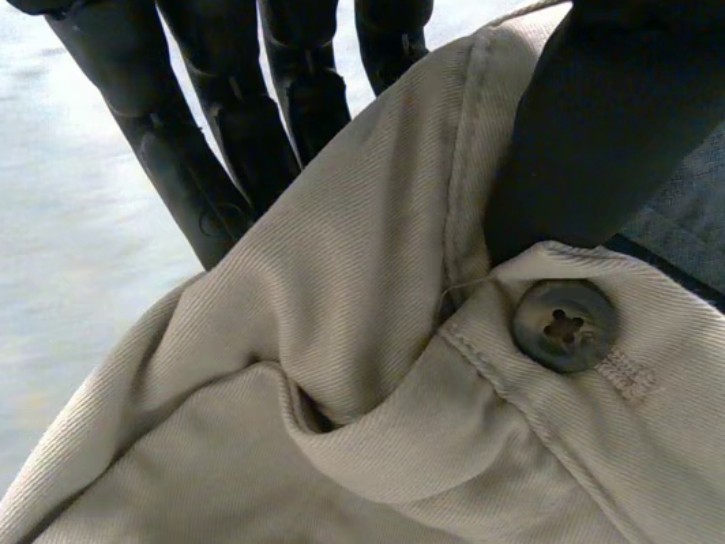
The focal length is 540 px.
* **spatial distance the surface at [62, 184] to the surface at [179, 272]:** 150 millimetres
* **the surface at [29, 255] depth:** 531 millimetres
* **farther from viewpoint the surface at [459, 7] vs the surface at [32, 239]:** The surface at [459, 7]
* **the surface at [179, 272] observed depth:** 566 millimetres
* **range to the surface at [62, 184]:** 562 millimetres
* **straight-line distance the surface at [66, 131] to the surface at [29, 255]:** 144 millimetres
